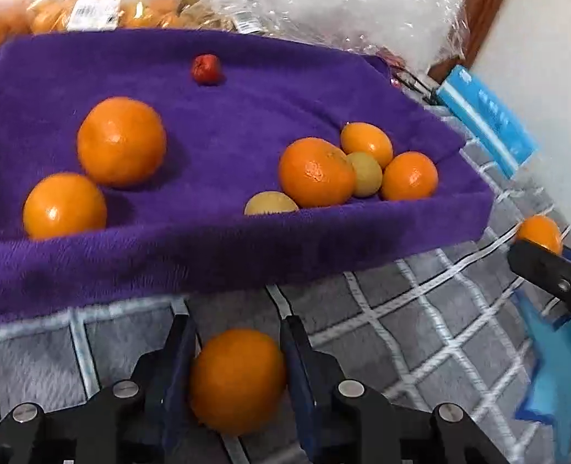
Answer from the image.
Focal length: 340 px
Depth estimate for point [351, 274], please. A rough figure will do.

17 centimeters

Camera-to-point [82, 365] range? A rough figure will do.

10 centimeters

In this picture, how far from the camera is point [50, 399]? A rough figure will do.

8 centimeters

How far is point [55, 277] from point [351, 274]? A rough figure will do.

13 centimeters

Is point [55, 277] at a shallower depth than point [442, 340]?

yes

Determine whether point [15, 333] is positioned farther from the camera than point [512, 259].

no

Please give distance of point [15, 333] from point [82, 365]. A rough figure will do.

3 centimeters

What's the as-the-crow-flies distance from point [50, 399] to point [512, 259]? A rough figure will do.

21 centimeters

